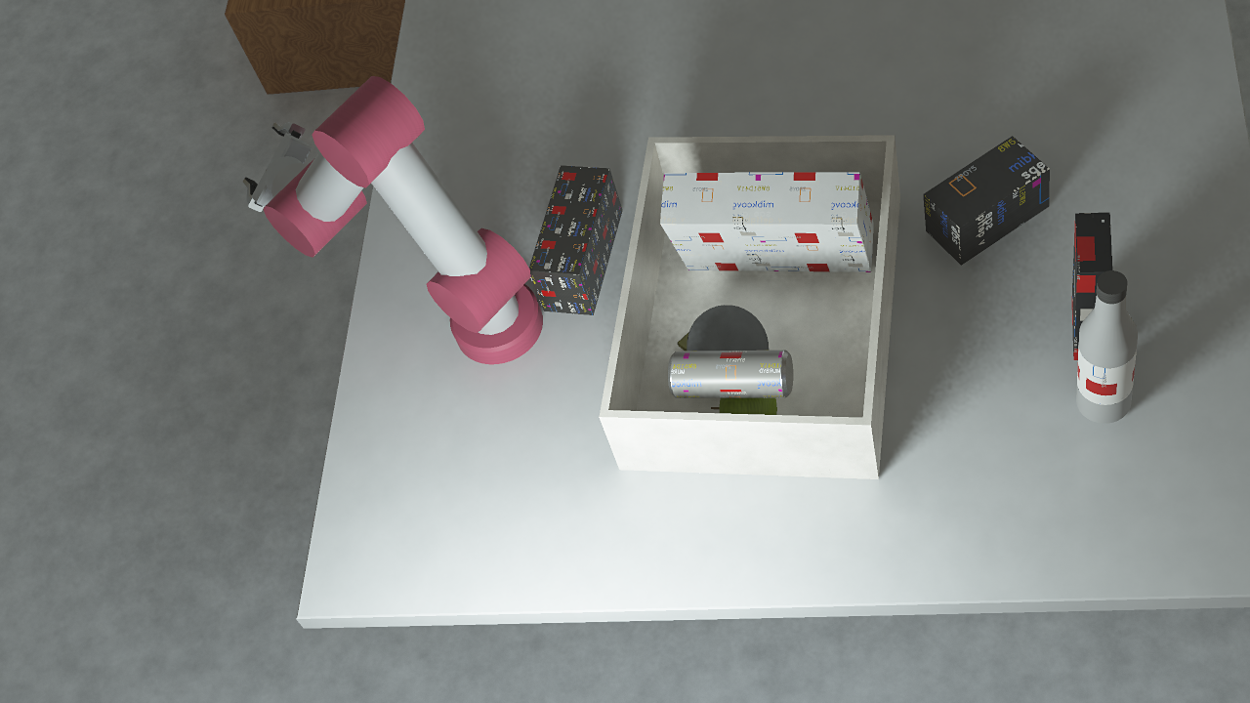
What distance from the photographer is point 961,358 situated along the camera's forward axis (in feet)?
6.69

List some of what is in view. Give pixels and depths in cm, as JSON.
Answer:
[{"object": "box", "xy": [986, 199], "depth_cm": 206.3}]

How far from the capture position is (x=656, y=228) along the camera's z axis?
85.35 inches

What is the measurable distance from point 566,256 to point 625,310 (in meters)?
0.14

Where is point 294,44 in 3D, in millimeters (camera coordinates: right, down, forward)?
(-691, -642, 3670)

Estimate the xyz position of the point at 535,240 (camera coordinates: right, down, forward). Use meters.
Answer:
(-0.115, -0.142, 2.254)

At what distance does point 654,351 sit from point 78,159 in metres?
2.13

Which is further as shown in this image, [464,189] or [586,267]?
[464,189]

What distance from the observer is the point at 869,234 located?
2095mm

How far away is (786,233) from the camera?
2013 millimetres

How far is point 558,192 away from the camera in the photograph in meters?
2.18

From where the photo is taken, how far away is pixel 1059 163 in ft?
7.10

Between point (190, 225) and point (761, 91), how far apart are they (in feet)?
5.63

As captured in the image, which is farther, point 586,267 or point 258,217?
point 258,217

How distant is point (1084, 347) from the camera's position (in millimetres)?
1860

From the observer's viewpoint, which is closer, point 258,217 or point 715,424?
point 715,424

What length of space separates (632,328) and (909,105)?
50.5 cm

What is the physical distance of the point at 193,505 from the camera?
326.1 cm
